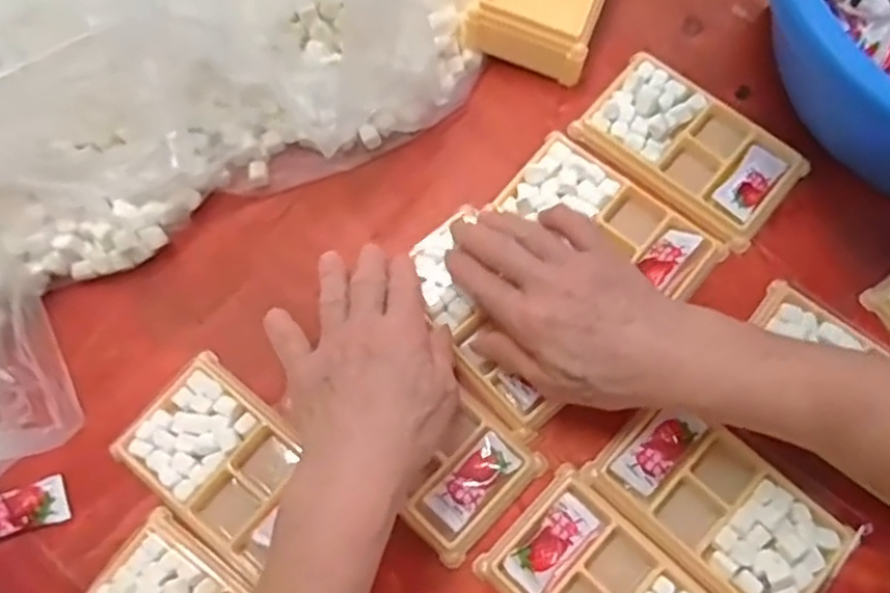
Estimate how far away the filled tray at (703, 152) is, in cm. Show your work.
Opposite edges: (606, 87), (776, 208)
True size ~ 13.6 cm
Apparent size = sqrt((776 - 606)**2 + (208 - 87)**2) = 209 px
Focal length ~ 720 px
Distance from the camera = focal length * true size / apparent size = 720 * 13.6 / 209 = 46.9 cm
